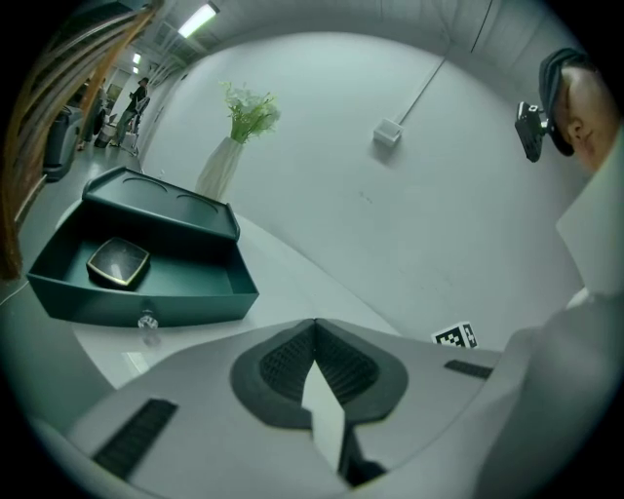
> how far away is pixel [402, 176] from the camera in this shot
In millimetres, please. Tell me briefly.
Along the camera's viewing axis, pixel [402, 176] is 458 mm out.
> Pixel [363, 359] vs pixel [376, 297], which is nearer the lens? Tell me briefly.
Of pixel [363, 359] and pixel [376, 297], the one in front from the camera's view is pixel [363, 359].
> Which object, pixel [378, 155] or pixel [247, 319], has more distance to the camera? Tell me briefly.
Of pixel [378, 155] and pixel [247, 319], the camera is farther from pixel [378, 155].
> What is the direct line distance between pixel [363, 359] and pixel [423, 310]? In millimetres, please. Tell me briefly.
The 3D distance between pixel [363, 359] and pixel [423, 310] comes to 595 mm.
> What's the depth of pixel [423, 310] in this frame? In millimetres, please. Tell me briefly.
From the lens, pixel [423, 310] is about 460 mm away.
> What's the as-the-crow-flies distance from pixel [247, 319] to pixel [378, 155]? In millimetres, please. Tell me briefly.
The straight-line distance between pixel [247, 319] and pixel [378, 155] is 641 mm.
